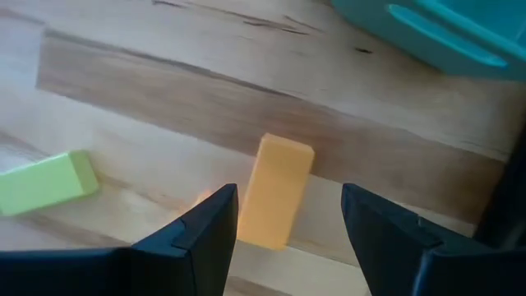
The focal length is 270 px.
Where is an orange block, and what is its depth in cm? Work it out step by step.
Location: (285, 156)
Edges: (249, 185), (301, 200)
Size in pixels = sqrt((301 - 249)**2 + (200 - 185)**2) = 54 px
Actual size ~ 3.0 cm
Depth = focal length * actual size / size in pixels = 270 * 3.0 / 54 = 15.0 cm
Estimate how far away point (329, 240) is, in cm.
18.1
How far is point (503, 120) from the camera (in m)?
0.161
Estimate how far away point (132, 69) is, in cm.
16.8
